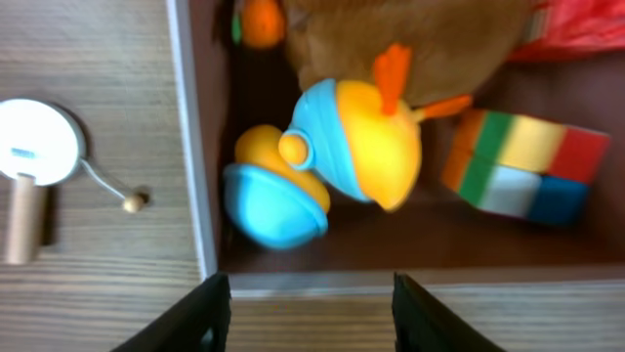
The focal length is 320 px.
Sliding the short wooden handle straight sideways out of the frame, which way is the shorter trip, right or left? left
Would choosing the short wooden handle be an error if the request was for whichever of the short wooden handle and the orange ball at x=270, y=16 is further right in the image? yes
